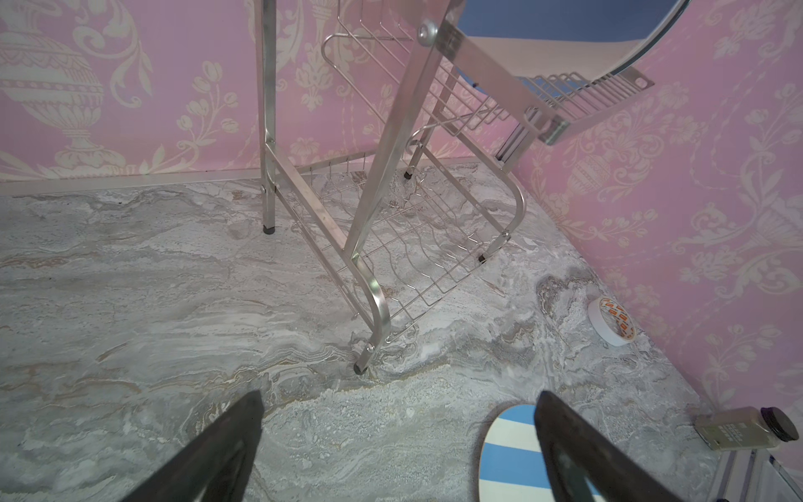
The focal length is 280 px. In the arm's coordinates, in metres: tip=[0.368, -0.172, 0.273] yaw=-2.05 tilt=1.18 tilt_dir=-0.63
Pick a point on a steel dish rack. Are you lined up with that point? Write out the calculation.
Steel dish rack: pixel (397, 227)
Where the gripper would land, going straight down: (303, 466)
Gap right in the image ≈ 0.100 m
Gap up in the image ≈ 0.333 m
Image right, in the arm's axes = (cos(yaw), sin(yaw)) = (cos(-2.05), sin(-2.05)) = (-0.461, -0.887)
Image up, in the arm's axes = (-sin(yaw), cos(yaw)) = (0.887, -0.461)
Move = gap right × image right + gap up × image up = 0.100 × (-0.461, -0.887) + 0.333 × (0.887, -0.461) = (0.249, -0.242) m
Target = tip + move = (0.368, -0.172) + (0.249, -0.242) = (0.617, -0.414) m
Length of the move = √(0.249² + (-0.242)²) = 0.347 m
Lined up (within 0.02 m)? 0.347 ≥ 0.02, so no
